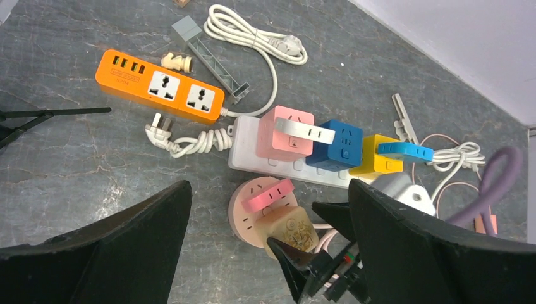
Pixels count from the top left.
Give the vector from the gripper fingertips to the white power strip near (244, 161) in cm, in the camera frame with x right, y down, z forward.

(-3.7, -0.7, 24.0)

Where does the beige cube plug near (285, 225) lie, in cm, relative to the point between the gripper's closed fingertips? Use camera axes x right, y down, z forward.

(1.8, 7.0, 18.6)

